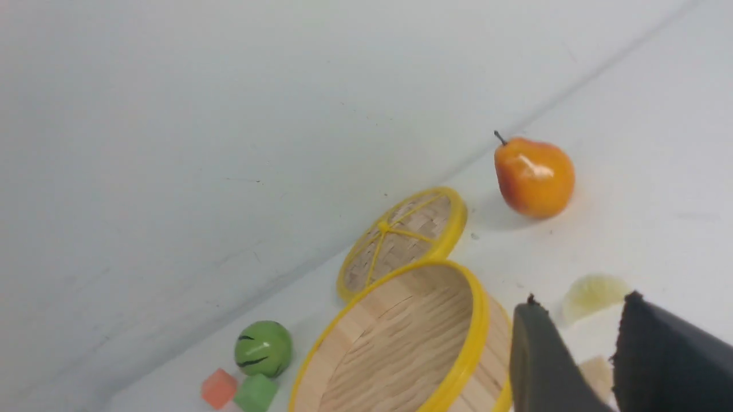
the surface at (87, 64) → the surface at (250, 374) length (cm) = 48
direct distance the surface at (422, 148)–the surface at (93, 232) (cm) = 56
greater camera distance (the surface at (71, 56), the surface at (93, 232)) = surface at (93, 232)
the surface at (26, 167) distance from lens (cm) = 79
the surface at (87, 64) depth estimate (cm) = 72
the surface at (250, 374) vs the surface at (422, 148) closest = surface at (250, 374)
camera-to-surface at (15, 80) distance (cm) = 72
